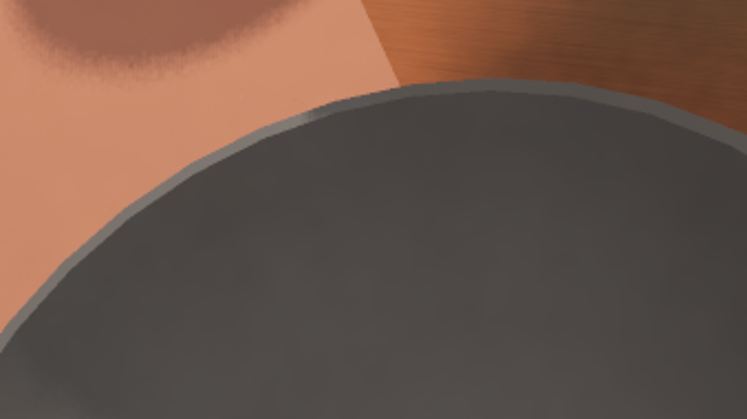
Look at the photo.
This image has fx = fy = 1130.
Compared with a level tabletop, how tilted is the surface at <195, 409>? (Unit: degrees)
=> 41°.
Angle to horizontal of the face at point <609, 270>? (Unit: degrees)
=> 48°.
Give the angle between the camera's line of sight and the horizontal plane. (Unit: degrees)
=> 51°.
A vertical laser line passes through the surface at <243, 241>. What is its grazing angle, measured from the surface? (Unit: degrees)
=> 33°.
